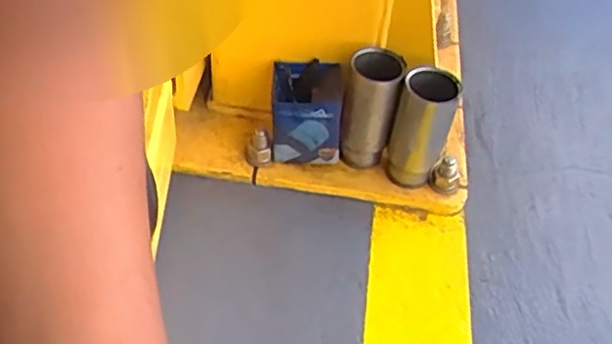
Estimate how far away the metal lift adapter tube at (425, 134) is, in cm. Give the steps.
Opposite edges: (436, 67), (406, 186)
Physical span ≈ 13.3 cm
Span in the image = √((436 - 406)² + (186 - 67)²) = 123 px
Focal length ≈ 650 px
Distance from the camera = focal length · physical span / span in the image = 650 · 13.3 / 123 = 70.3 cm
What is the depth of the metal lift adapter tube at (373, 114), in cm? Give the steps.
Opposite edges: (382, 48), (351, 166)
Physical span ≈ 13.5 cm
Span in the image = √((382 - 351)² + (166 - 48)²) = 122 px
Distance from the camera = focal length · physical span / span in the image = 650 · 13.5 / 122 = 71.9 cm
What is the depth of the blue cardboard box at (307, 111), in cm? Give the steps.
Opposite edges: (314, 59), (314, 163)
Physical span ≈ 11.8 cm
Span in the image = 163 - 59 = 104 px
Distance from the camera = focal length · physical span / span in the image = 650 · 11.8 / 104 = 73.8 cm
